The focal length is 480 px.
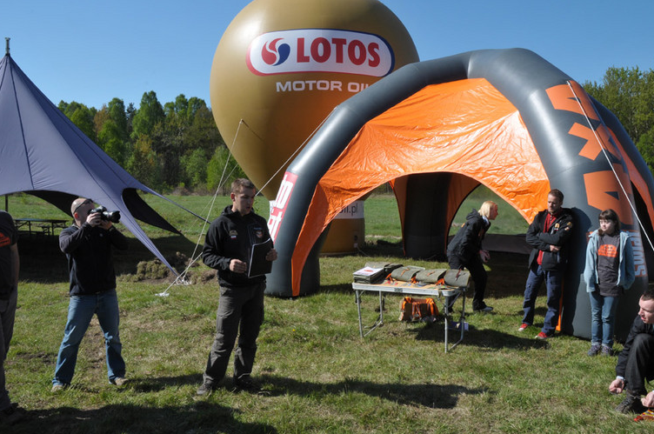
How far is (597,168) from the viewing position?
18.2ft

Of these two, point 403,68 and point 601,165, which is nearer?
point 601,165

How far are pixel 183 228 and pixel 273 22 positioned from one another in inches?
377

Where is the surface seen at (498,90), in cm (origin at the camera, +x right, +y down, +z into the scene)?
(258, -191, 720)

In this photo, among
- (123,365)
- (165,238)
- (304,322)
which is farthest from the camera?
(165,238)

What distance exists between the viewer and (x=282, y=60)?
34.9ft

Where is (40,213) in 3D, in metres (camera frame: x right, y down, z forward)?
(-11.54, -0.14, 19.38)

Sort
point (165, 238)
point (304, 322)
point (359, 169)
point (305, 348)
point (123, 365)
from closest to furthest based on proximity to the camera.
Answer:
point (123, 365) < point (305, 348) < point (304, 322) < point (359, 169) < point (165, 238)

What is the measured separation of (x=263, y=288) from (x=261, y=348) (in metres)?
1.43

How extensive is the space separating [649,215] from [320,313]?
5601mm

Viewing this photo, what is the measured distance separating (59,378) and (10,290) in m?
0.98

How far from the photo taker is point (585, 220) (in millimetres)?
5428

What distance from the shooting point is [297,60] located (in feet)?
34.7

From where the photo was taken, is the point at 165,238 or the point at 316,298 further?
the point at 165,238

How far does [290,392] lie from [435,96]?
558cm

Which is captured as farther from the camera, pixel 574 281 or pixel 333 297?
pixel 333 297

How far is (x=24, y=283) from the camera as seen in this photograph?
857cm

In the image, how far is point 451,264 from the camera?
6.62 m

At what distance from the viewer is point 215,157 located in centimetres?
4855

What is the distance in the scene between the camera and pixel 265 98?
10767 millimetres

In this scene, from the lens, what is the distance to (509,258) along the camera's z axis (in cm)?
1153

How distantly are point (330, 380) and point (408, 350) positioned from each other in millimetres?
1150

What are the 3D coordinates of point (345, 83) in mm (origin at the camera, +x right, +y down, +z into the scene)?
(419, -2998, 10740)
